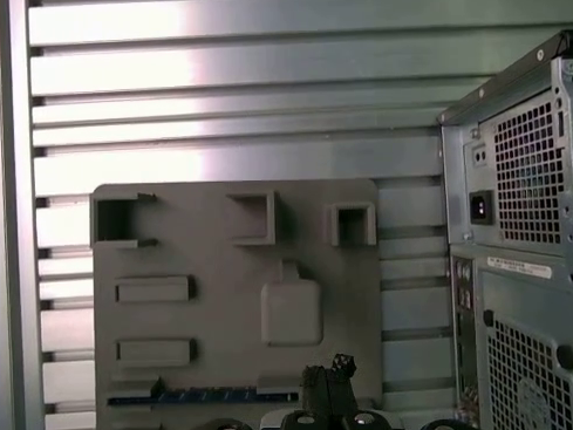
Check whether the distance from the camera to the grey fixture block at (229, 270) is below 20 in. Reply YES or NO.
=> YES.
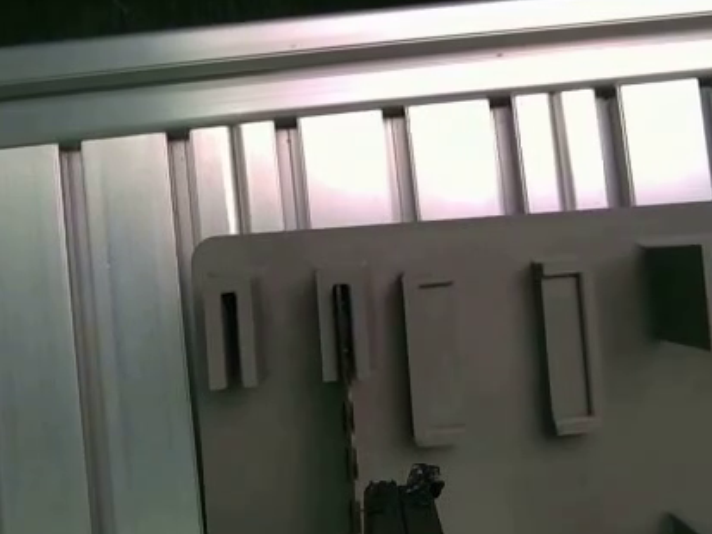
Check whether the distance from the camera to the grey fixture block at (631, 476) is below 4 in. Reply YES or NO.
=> NO.
